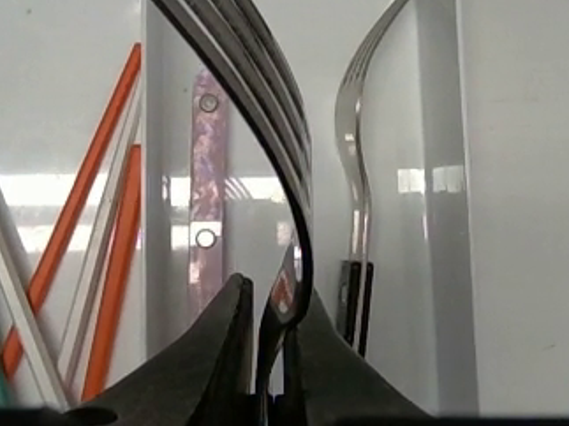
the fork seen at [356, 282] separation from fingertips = 0.10m
